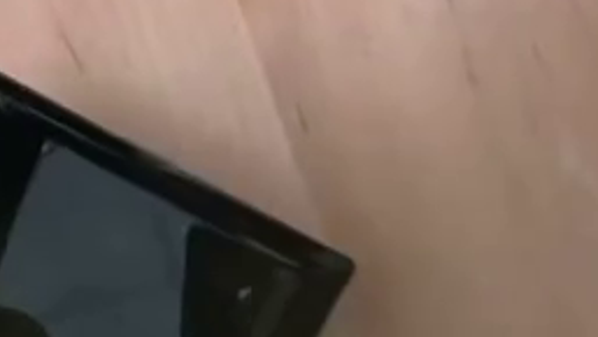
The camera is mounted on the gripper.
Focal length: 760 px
distance from pixel (485, 180) to pixel (43, 124) in millimetres?
Answer: 60 millimetres
Tell me how far into the scene pixel (340, 284) sits, measured from the camera. Use millimetres.
Answer: 97 millimetres
Range to pixel (224, 80) in millimetres?
Answer: 114 millimetres
what is distance of pixel (387, 235) to the camera
Use millimetres.
Answer: 110 millimetres
i need the depth for pixel (485, 180)
Use millimetres.
Answer: 107 millimetres
i need the depth for pixel (424, 296)
Use millimetres.
Answer: 110 millimetres
